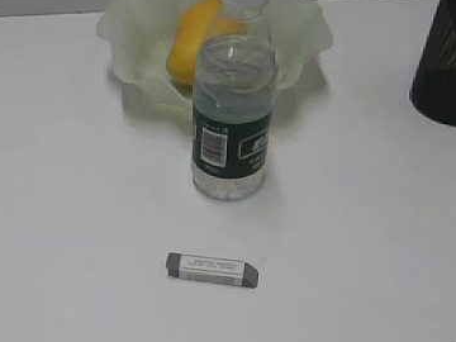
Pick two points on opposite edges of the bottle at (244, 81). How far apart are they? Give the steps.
True span ≈ 5.4 cm
Edges: (195, 78), (275, 84)
Span in pixels = sqrt((275 - 195)^2 + (84 - 78)^2) = 80 px
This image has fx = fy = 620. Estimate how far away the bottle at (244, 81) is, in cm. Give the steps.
Distance = focal length * true span / span in pixels = 620 * 5.4 / 80 = 41.9 cm
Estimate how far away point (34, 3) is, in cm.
66.8
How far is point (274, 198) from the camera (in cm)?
49.2
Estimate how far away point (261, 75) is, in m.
0.416
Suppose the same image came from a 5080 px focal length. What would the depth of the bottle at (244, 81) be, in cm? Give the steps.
Distance = focal length * true span / span in pixels = 5080 * 5.4 / 80 = 342.9 cm
